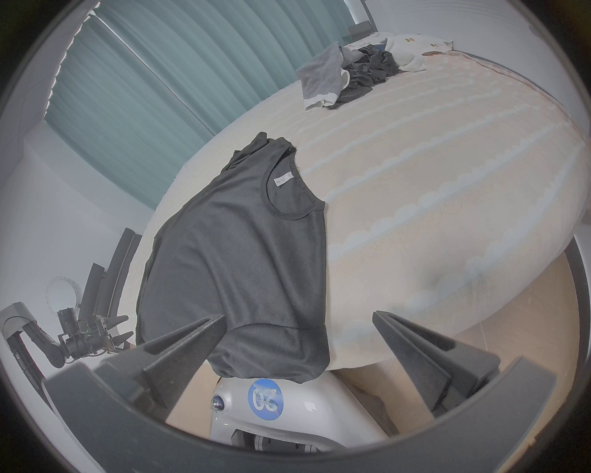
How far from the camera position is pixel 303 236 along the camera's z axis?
0.607ft

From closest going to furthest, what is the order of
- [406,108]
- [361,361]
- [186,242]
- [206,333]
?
1. [206,333]
2. [361,361]
3. [406,108]
4. [186,242]

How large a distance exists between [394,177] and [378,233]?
7.9cm

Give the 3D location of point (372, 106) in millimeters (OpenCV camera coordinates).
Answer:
(163, -272, 258)

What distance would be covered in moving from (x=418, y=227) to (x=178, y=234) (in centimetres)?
51.5

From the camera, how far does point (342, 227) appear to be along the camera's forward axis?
169 mm

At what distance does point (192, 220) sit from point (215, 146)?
692 mm

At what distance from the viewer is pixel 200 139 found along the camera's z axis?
4.593 ft

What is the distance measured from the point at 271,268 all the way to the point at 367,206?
130 millimetres

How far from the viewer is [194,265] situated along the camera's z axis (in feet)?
0.909

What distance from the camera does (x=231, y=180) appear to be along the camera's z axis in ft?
1.193

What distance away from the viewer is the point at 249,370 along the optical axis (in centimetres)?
14.2

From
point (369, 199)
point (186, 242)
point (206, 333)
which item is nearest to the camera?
point (206, 333)

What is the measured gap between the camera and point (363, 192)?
0.176m

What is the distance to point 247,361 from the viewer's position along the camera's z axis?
0.467 feet

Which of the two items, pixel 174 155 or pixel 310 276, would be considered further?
pixel 174 155

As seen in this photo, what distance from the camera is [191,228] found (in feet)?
1.174

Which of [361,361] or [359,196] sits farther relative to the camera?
[359,196]

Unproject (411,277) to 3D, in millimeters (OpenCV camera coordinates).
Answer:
(98, 34, 114)

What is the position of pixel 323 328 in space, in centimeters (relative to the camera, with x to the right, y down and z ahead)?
(2.5, 8.2, 12.9)

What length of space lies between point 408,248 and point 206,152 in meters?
1.173

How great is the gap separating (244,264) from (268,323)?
0.294 feet

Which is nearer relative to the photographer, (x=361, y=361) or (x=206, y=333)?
(x=206, y=333)
